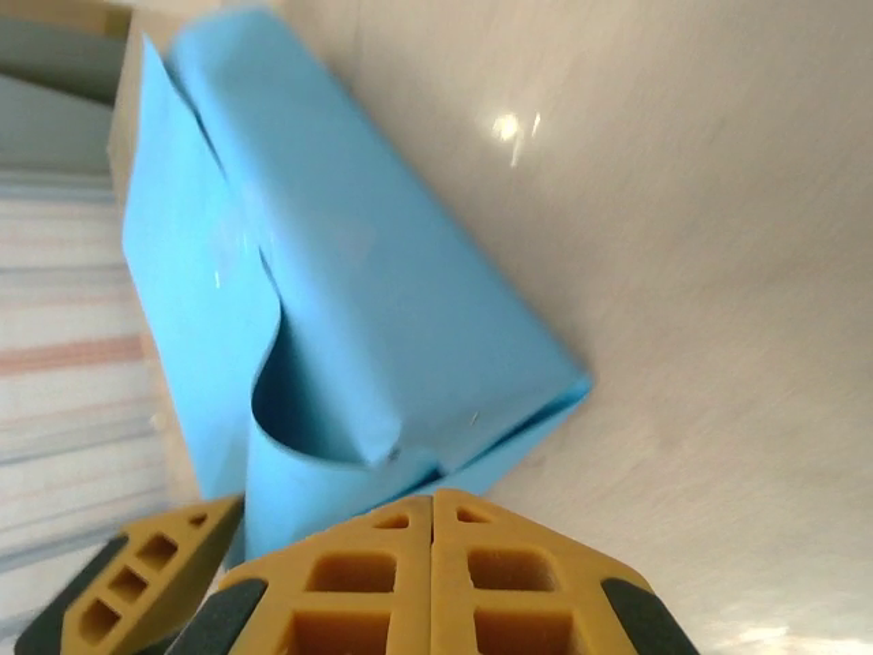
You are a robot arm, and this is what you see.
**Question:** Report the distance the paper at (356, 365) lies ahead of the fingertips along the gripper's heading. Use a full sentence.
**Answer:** The gripper's remaining advance to be level with the paper at (356, 365) is 43 millimetres.

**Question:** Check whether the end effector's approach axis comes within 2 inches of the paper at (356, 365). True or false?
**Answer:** true

